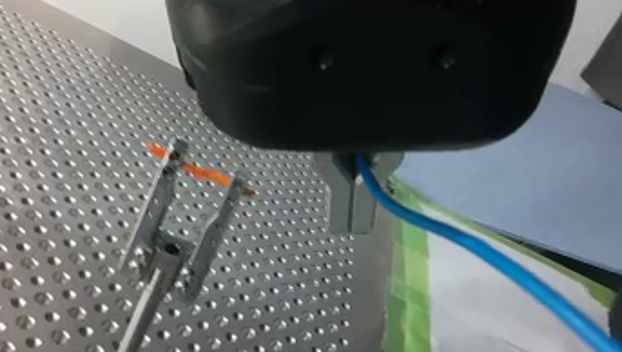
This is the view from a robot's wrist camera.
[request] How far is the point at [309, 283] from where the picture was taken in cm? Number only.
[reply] 43.9
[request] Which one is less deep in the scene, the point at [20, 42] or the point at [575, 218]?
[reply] point at [20, 42]
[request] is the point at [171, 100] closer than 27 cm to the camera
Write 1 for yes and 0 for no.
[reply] 0
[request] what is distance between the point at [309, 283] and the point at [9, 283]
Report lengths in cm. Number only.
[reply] 21.2
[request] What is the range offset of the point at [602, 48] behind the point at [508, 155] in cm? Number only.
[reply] 37.8
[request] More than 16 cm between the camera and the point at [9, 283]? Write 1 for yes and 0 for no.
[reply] 1
